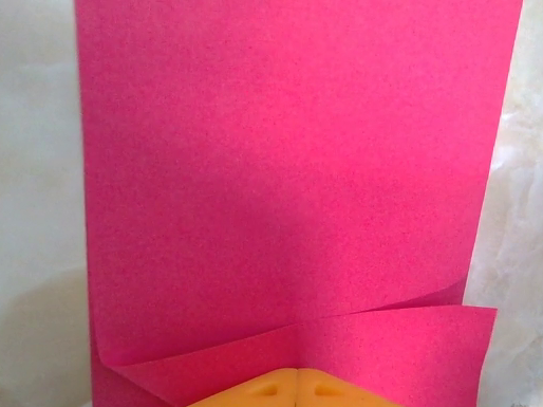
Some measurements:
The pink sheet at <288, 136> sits 2.2 inches from the gripper's fingertips.
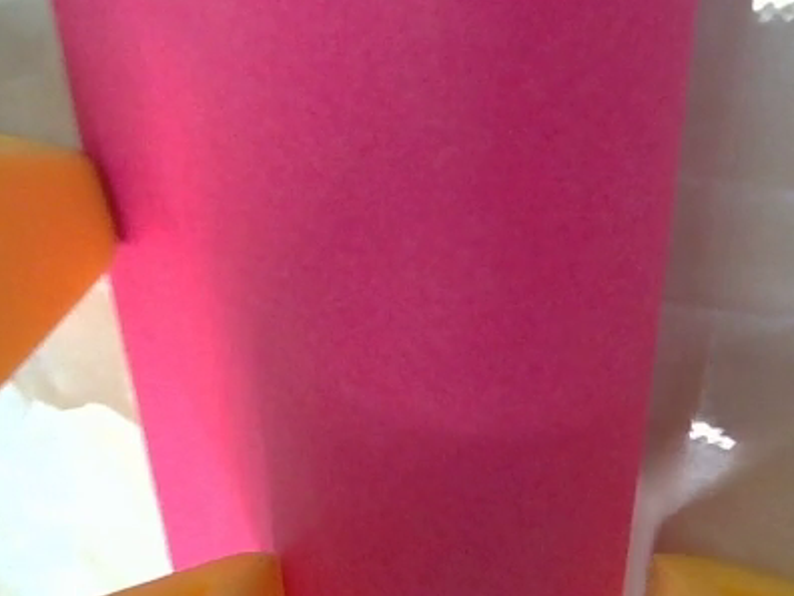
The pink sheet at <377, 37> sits 2.5 inches from the gripper's fingertips.
